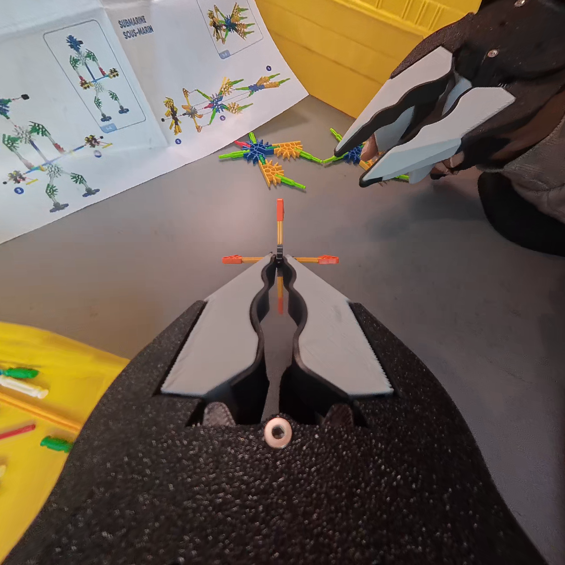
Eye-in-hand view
Operator: 50 millimeters — is the point at (16, 345) closer than that to the camera?
A: No B: Yes
Robot: A
Operator: Compare the point at (297, 134) with the point at (238, 194): which one is closer to the camera?
A: the point at (297, 134) B: the point at (238, 194)
Robot: B
Operator: What depth does the camera see the point at (231, 353) at?
A: 75 millimeters B: 46 millimeters C: 122 millimeters D: 200 millimeters
Robot: A
Operator: Please report the distance between the lens and the point at (245, 299).
A: 98 millimeters B: 51 millimeters
Robot: A
Operator: 400 millimeters — is the point at (378, 259) closer than that to the camera?
A: No B: Yes
Robot: B
Operator: The point at (18, 420) closer than 67 millimeters to the lens?
A: No B: Yes
Robot: A
Operator: Please give distance of the point at (16, 345) from the point at (245, 299).
A: 57 millimeters B: 186 millimeters C: 103 millimeters D: 32 millimeters
Robot: C
